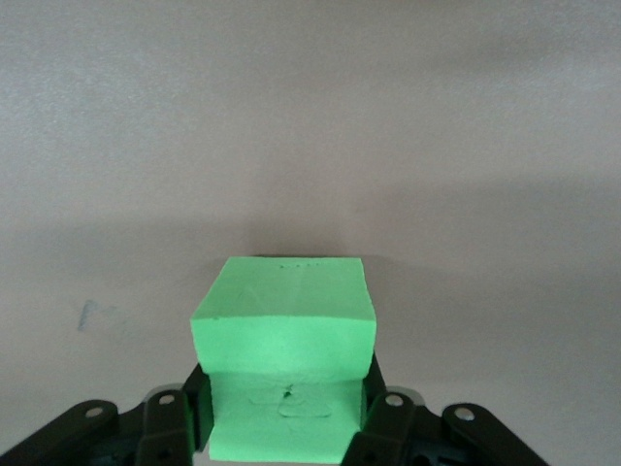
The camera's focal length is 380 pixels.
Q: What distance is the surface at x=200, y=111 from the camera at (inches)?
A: roughly 6.8 inches
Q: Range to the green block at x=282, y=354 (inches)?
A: roughly 4.9 inches
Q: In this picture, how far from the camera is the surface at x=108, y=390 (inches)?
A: roughly 8.2 inches
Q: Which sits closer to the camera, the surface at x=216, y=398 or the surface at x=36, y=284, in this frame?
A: the surface at x=216, y=398
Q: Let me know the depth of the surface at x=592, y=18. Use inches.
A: roughly 6.3 inches
